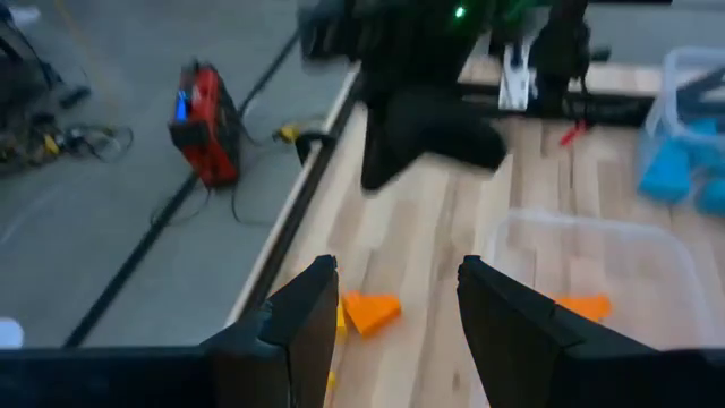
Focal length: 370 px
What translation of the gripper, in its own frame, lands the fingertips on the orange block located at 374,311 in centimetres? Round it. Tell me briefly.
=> Estimate: 0 centimeters left, 23 centimeters down and 30 centimeters forward.
